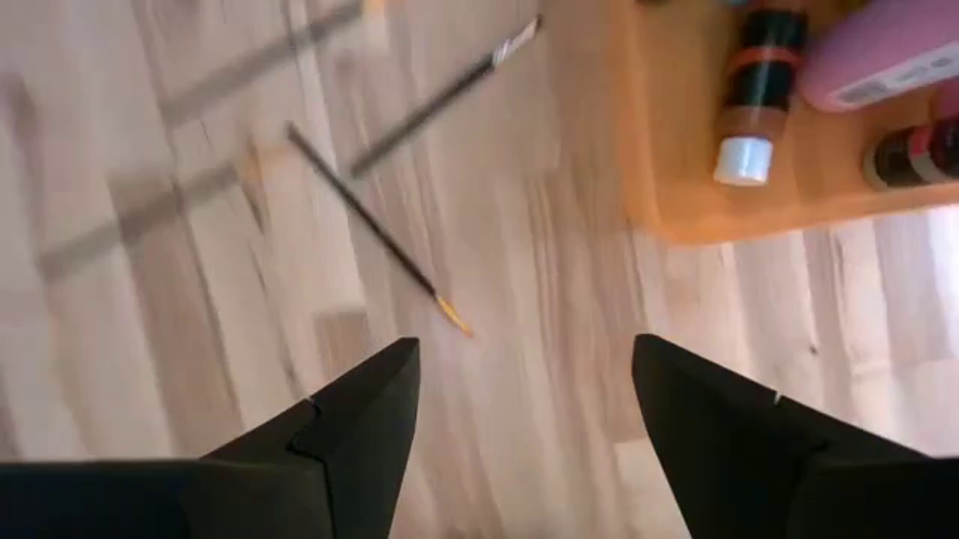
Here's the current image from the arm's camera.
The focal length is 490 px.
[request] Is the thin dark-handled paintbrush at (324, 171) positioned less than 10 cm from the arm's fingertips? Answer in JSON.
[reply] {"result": false}
